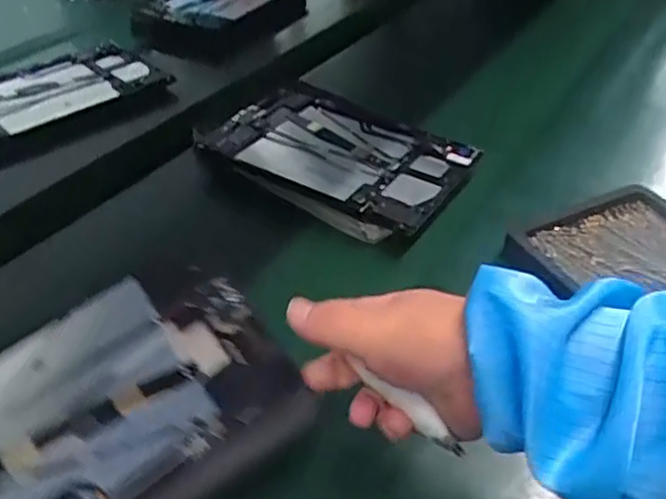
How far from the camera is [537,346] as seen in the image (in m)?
0.252

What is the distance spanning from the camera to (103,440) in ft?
1.087

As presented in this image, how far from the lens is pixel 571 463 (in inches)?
9.91

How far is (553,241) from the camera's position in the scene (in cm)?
50.0

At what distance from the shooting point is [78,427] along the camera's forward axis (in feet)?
1.114

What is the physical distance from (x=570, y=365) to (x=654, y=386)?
0.032 meters

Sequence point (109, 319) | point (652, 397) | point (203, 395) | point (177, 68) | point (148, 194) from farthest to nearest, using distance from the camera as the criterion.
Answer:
point (177, 68) → point (148, 194) → point (109, 319) → point (203, 395) → point (652, 397)

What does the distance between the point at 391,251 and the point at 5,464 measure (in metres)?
0.320

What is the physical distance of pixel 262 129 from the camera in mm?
633

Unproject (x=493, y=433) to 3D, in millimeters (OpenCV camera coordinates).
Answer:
(71, 81, 276)

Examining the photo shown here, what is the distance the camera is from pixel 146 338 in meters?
0.366

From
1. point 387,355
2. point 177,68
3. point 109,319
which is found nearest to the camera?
point 387,355

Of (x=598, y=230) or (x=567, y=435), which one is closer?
(x=567, y=435)

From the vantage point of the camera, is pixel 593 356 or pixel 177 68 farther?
pixel 177 68

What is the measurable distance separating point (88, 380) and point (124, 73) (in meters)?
0.510

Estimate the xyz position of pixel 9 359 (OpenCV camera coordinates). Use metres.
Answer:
(-0.198, 0.067, 0.384)

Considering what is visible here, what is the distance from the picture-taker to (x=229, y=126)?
24.67 inches

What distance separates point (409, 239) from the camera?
1.700ft

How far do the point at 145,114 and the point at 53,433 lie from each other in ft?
1.656

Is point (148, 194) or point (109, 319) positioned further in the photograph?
point (148, 194)

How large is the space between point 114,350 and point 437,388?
192 mm

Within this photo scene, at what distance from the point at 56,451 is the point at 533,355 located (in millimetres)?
249

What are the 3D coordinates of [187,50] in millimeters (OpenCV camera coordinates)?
(-203, -277, 875)
